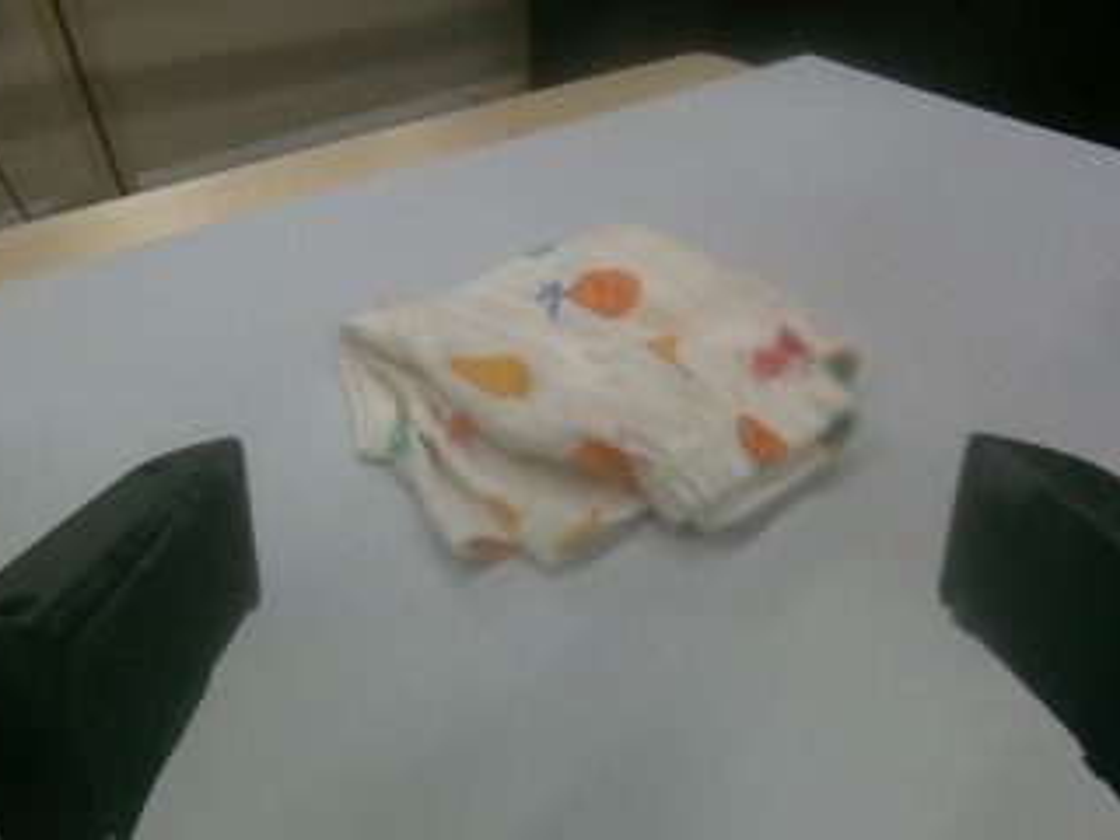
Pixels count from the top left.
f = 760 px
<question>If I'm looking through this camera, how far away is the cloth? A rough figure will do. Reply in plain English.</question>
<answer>The camera's distance to the cloth comes out to 25 centimeters.</answer>
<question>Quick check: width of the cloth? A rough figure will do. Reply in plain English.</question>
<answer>From the image, the width of the cloth is estimated at 16 centimeters.</answer>
